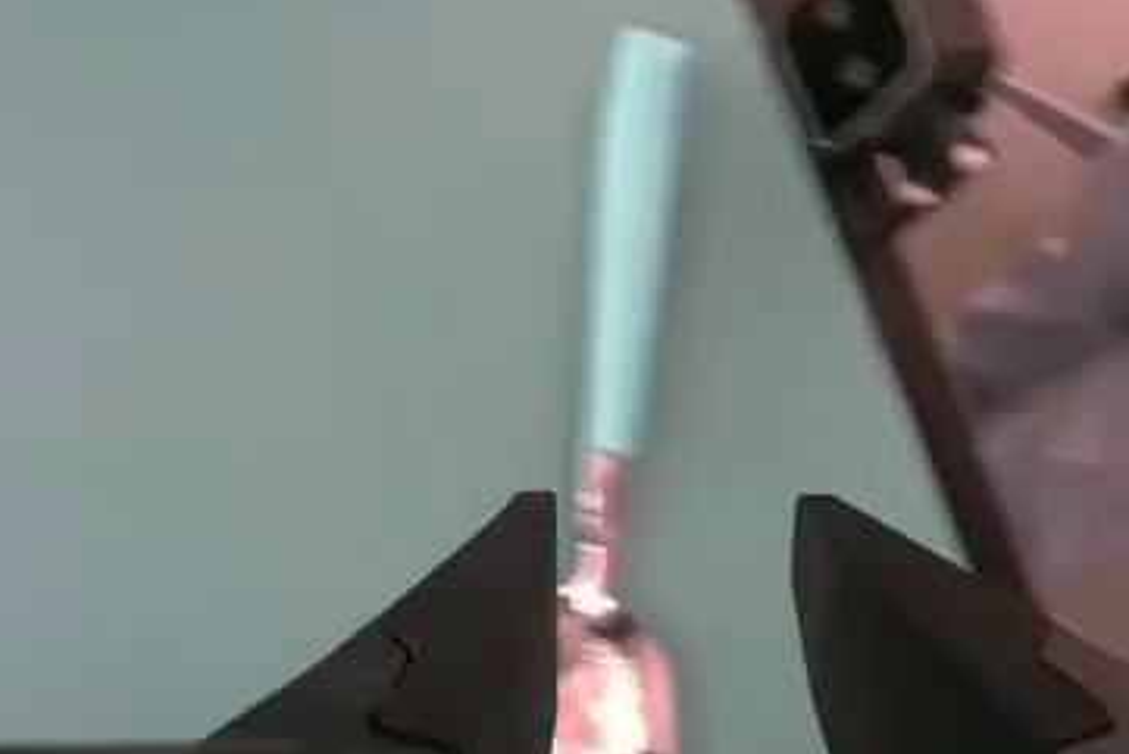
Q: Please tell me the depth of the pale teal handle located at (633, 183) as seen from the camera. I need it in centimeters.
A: 24.2
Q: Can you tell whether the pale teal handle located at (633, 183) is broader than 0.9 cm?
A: yep
